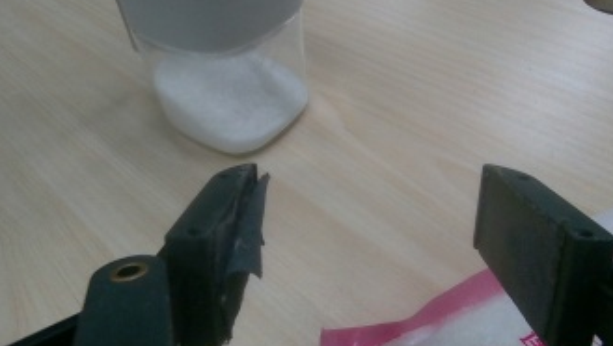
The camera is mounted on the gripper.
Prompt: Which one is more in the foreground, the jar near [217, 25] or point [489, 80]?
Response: the jar near [217, 25]

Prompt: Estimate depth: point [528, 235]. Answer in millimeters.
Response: 76 mm

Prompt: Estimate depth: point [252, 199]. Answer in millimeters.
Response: 94 mm

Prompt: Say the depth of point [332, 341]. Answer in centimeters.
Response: 13.6 cm

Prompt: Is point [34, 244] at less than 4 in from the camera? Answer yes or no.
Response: no

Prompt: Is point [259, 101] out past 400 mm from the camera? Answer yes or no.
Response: no

